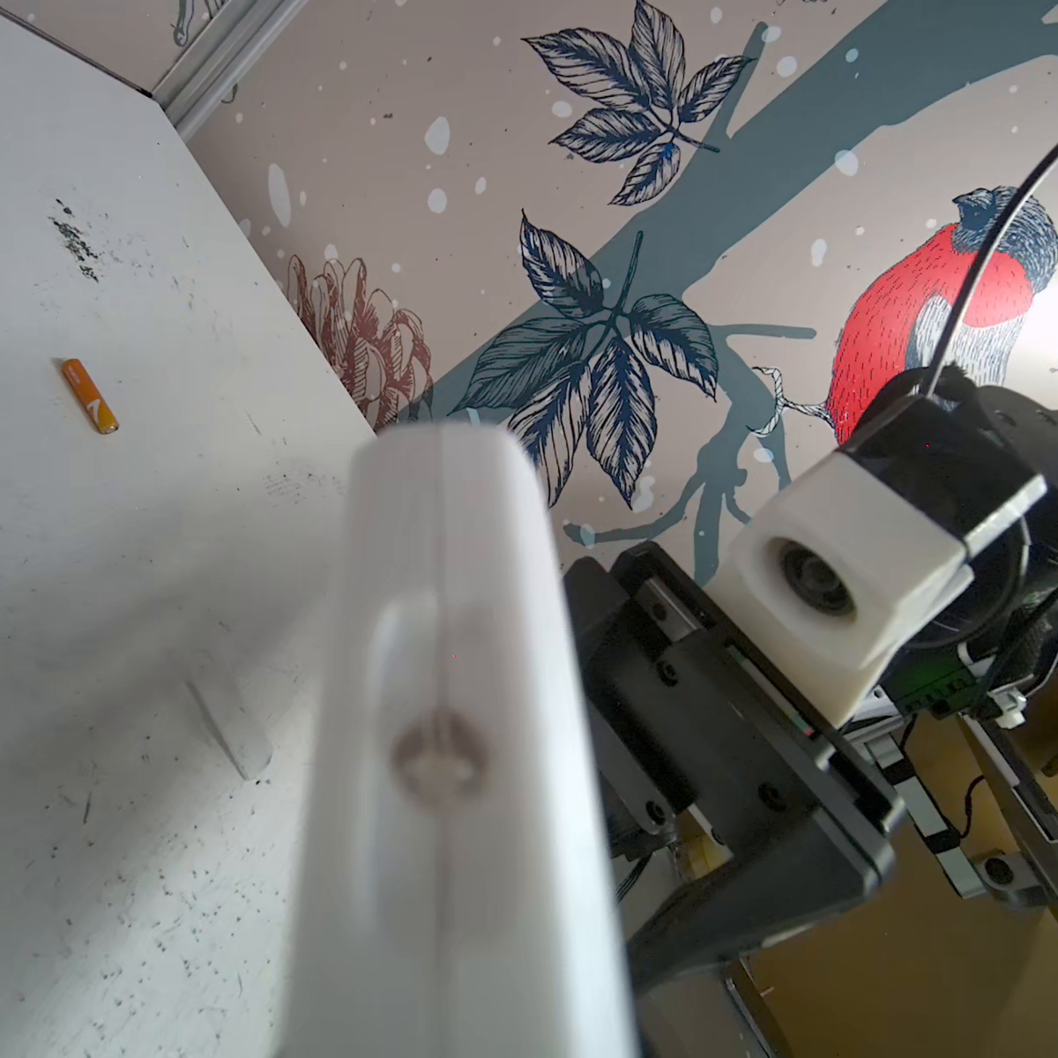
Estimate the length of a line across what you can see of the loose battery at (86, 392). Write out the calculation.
Actual size ≈ 4.6 cm
Edges: (67, 360), (111, 433)
Size in pixels = √((111 − 67)² + (433 − 360)²) = 85 px
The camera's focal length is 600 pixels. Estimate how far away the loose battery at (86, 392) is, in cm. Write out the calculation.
Distance from the camera = focal length × actual size ÷ size in pixels = 600 × 4.6 ÷ 85 = 32.5 cm
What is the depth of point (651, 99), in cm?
60.7
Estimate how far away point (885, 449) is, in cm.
12.8
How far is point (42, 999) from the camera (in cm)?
19.6
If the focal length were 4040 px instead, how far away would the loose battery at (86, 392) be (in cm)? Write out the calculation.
Distance from the camera = focal length × actual size ÷ size in pixels = 4040 × 4.6 ÷ 85 = 218.6 cm
